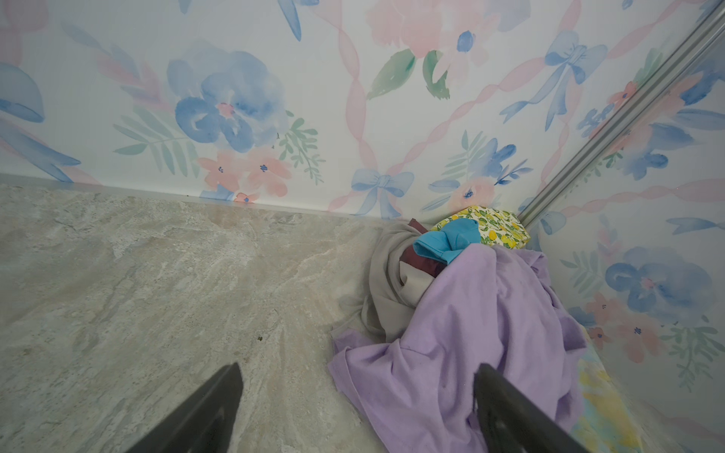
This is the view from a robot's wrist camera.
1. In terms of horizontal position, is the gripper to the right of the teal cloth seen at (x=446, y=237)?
no
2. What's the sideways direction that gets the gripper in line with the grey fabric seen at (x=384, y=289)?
right
